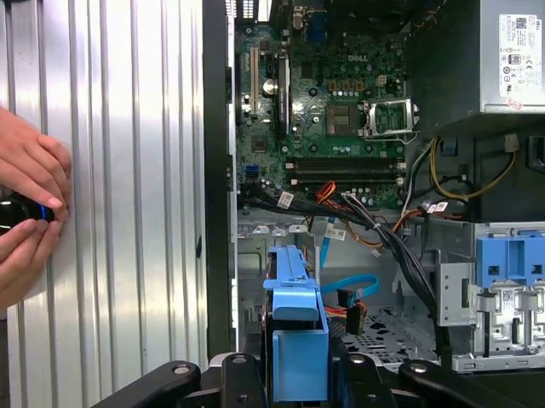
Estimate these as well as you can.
### Which is closest to the camera between the spot at (405, 143) and the spot at (216, 332)?
The spot at (216, 332).

### Estimate the distance between the camera and the spot at (53, 236).
Approximately 41.9cm.

### Report the depth value at the spot at (515, 114).
Approximately 32.5cm.

### How far is the spot at (473, 231) from me, looking through this camera?
Approximately 32.1cm.

### Camera distance of the spot at (490, 99)?
Approximately 31.9cm.

### The spot at (444, 272) is how far from the camera?
Approximately 31.7cm.

